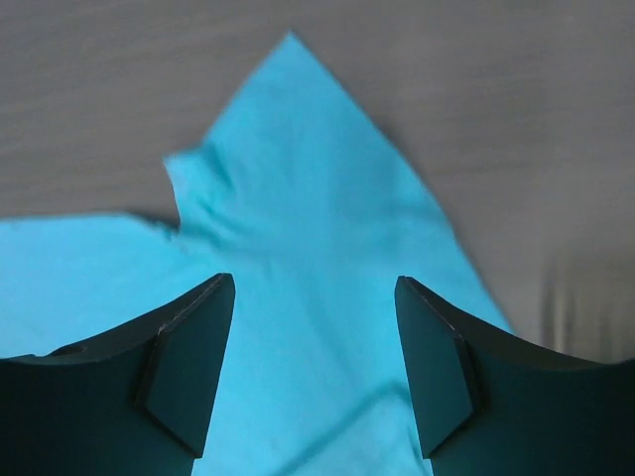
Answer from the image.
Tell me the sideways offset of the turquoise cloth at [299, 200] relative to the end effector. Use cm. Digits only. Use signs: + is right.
-1.3

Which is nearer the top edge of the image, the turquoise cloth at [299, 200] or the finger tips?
the turquoise cloth at [299, 200]

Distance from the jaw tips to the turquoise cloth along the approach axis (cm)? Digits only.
12.7

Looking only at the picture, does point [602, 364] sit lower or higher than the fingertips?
lower

